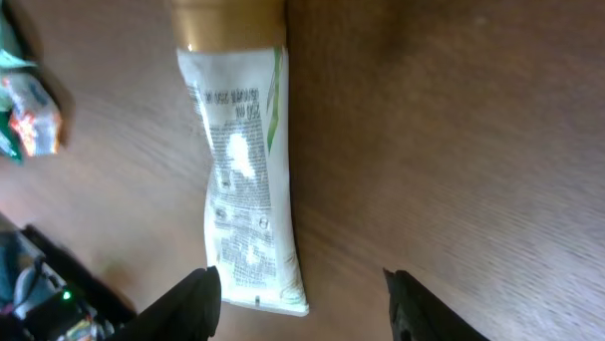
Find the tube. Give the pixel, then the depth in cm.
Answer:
(244,181), 15.1 cm

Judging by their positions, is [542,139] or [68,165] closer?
[542,139]

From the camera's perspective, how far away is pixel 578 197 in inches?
4.60

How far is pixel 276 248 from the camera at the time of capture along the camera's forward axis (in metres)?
0.18

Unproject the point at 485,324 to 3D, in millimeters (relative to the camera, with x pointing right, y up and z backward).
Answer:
(90, -76, -160)

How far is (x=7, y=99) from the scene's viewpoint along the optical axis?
327 millimetres

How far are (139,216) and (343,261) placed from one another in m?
0.23

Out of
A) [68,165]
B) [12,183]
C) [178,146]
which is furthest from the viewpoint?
[12,183]

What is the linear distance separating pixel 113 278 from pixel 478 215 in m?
0.49

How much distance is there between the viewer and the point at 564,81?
10.5cm

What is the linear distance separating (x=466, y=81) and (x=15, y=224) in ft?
2.89

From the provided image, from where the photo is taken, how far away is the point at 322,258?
0.665 ft

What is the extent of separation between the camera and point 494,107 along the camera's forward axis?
118mm

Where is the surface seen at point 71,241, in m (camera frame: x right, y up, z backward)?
(-0.363, -0.112, -0.496)

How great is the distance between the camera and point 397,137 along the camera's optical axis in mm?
143

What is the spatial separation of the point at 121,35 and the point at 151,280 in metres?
0.28

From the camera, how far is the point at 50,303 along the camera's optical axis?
0.48m

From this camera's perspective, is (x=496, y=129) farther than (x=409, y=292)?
Yes
